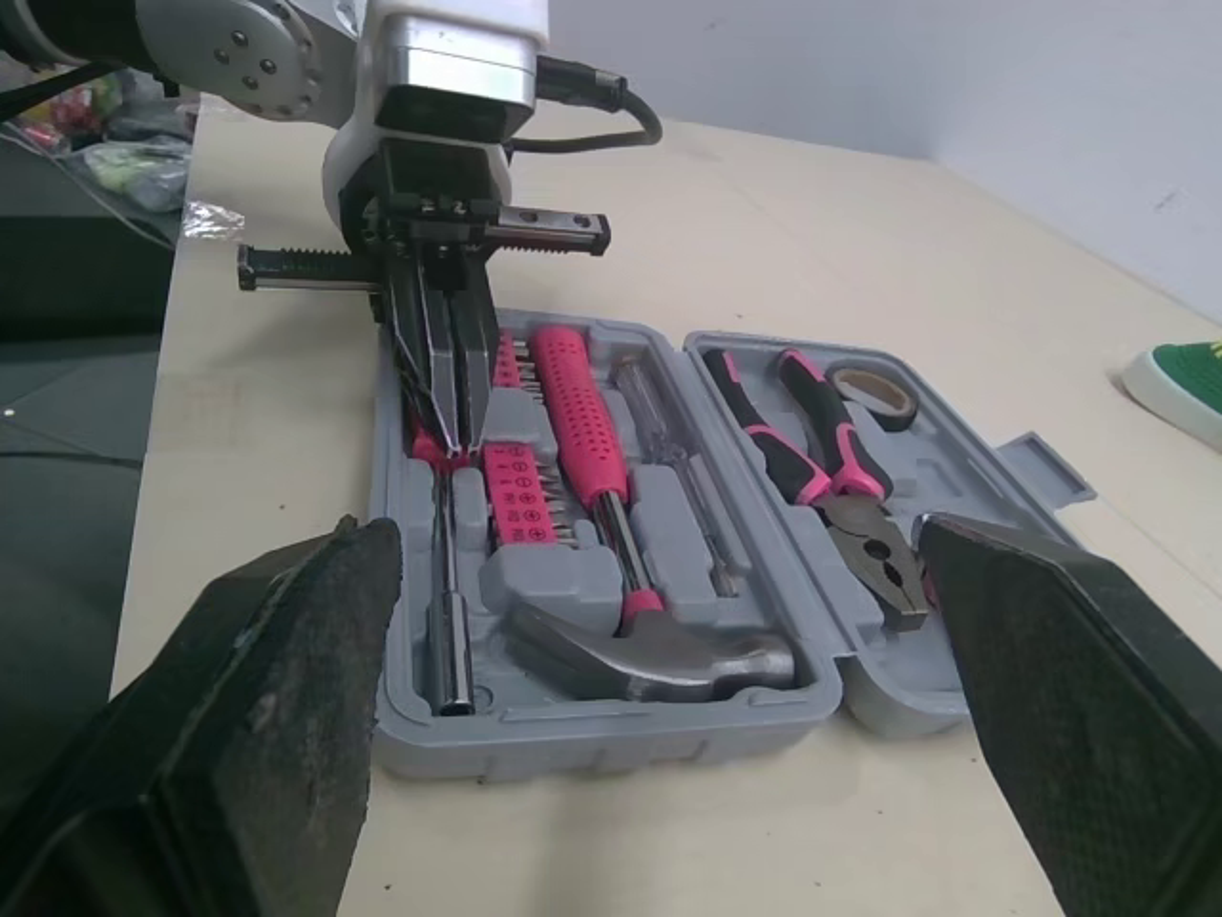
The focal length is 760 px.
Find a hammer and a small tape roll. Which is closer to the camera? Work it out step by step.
Hammer: at (655, 660), depth: about 19.0 cm
Small tape roll: at (892, 402), depth: about 34.9 cm
Comparison: 19.0 < 34.9
Closer: hammer
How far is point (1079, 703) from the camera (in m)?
0.067
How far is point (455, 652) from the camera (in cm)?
18.7
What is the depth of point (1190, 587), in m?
0.304
